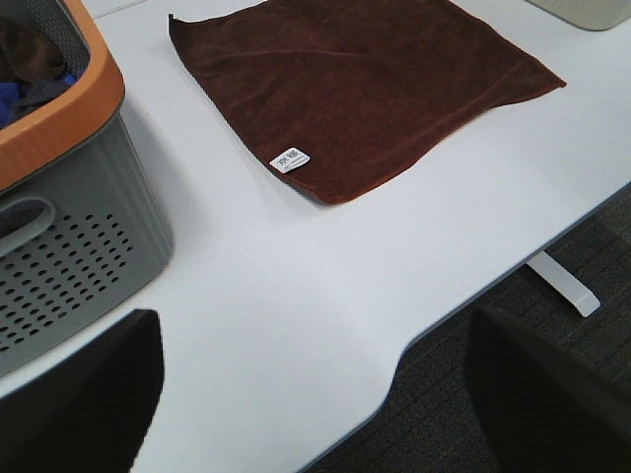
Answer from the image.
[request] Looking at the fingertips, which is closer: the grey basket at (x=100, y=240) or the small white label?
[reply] grey basket
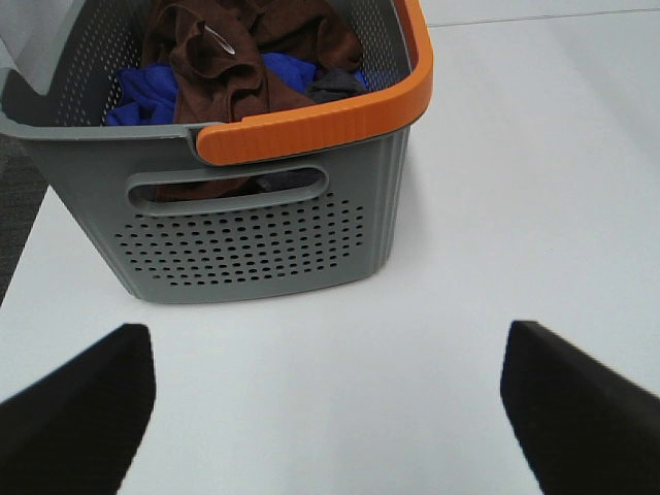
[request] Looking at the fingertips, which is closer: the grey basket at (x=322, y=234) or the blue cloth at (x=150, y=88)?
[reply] grey basket
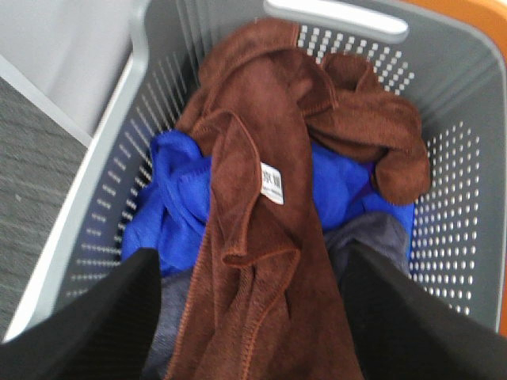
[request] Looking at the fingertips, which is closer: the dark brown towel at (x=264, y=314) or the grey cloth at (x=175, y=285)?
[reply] dark brown towel
